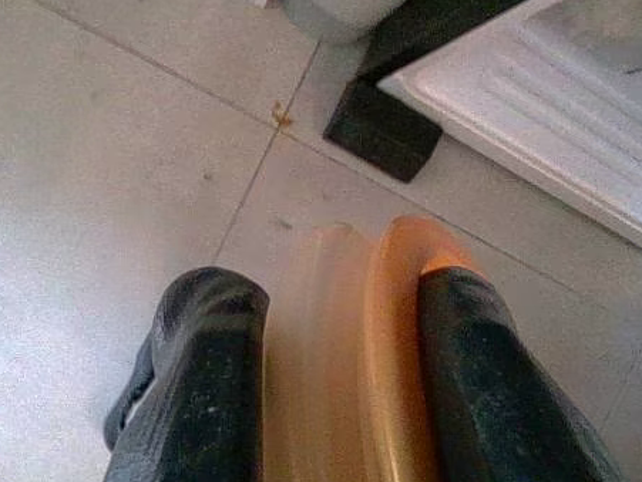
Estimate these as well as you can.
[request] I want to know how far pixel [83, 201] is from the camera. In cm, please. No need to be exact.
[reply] 61 cm
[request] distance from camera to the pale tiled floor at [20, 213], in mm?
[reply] 595 mm
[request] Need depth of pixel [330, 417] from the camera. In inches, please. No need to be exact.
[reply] 3 in
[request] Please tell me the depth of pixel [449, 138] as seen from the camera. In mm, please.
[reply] 700 mm
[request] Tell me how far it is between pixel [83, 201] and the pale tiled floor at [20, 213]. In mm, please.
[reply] 64 mm
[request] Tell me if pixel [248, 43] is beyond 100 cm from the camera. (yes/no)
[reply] no
